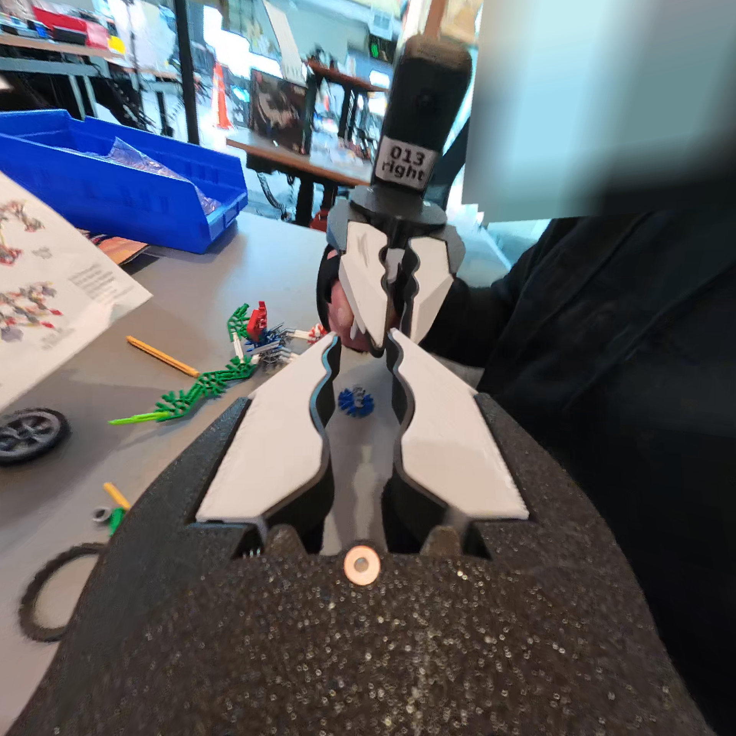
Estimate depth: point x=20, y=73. 1.708 m.
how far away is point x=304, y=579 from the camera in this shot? 0.049 m.
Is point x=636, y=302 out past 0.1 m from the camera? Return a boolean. True
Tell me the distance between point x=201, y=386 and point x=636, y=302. 0.358 m.
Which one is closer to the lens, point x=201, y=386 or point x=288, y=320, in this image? Point x=201, y=386.
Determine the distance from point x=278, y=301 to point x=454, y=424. 0.395 m.
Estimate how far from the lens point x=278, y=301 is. 0.433 m.
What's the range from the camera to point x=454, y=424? 0.084 m.
